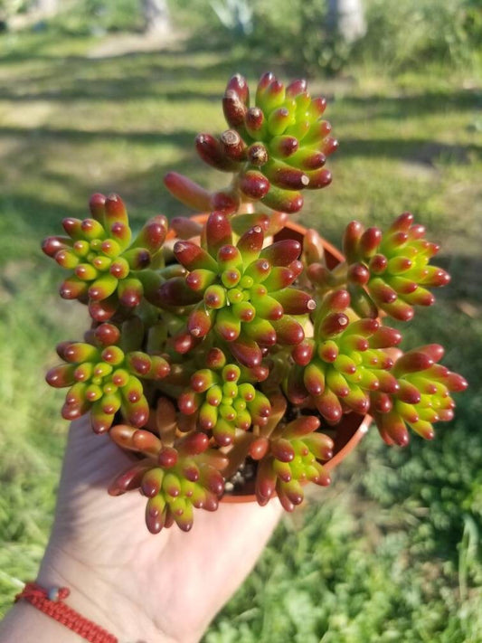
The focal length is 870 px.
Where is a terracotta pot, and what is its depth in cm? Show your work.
Position in the image: (350, 420)
Edges: (301, 225), (326, 469)
Size in the image = √((326 - 301)² + (469 - 225)²) = 245 px
Physical size ≈ 9.3 cm
Depth = focal length × physical size / size in the image = 870 × 9.3 / 245 = 33.0 cm
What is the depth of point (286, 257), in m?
0.277
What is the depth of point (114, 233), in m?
0.291
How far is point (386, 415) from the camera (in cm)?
30.5
